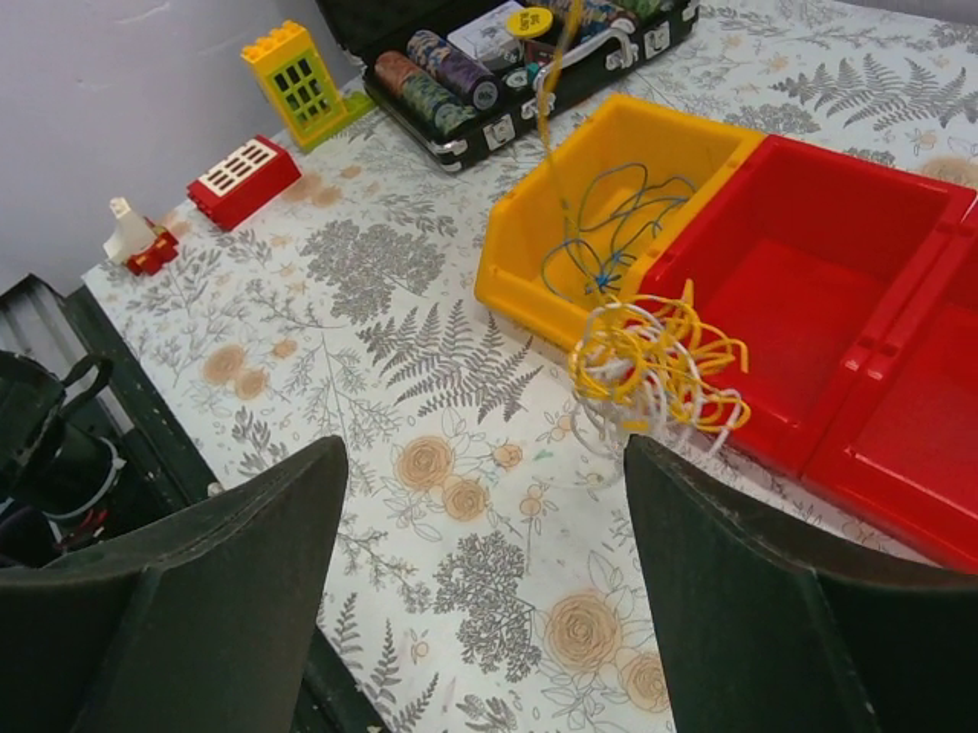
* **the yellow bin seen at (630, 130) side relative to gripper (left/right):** Right.
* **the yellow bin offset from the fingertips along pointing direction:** 34.2 centimetres.
